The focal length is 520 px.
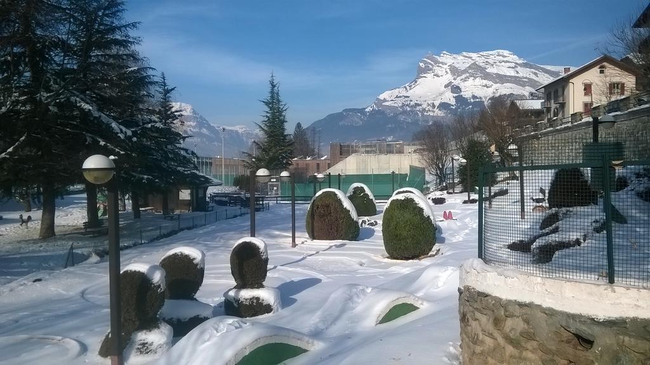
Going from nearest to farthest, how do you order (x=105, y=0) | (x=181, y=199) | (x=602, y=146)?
(x=602, y=146) < (x=105, y=0) < (x=181, y=199)

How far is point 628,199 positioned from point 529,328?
1.82 m

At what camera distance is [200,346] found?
7285mm

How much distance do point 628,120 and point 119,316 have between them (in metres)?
22.0

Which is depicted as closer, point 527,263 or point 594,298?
point 594,298

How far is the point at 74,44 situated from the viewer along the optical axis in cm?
2448

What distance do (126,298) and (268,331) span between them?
8.07ft

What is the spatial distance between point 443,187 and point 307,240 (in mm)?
29838

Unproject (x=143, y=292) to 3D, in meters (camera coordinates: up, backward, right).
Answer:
(-1.75, -8.27, -2.88)

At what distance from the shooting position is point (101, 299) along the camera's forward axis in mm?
12367

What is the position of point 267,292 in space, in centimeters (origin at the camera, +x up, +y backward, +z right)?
(-226, -1068, -118)

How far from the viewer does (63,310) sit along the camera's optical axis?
1118 cm

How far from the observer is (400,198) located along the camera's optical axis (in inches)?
666

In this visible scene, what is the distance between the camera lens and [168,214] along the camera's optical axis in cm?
3525

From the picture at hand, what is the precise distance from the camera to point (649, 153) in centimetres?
762

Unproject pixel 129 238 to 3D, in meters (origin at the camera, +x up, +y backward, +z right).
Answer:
(-2.57, -23.62, -8.87)

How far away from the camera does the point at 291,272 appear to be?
15.4m

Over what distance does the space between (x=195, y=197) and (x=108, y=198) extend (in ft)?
111

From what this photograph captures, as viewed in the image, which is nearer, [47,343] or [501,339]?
[501,339]

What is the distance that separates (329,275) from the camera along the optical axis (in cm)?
1485

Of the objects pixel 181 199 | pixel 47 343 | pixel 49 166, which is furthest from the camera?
pixel 181 199

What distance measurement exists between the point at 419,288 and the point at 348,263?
18.4 feet
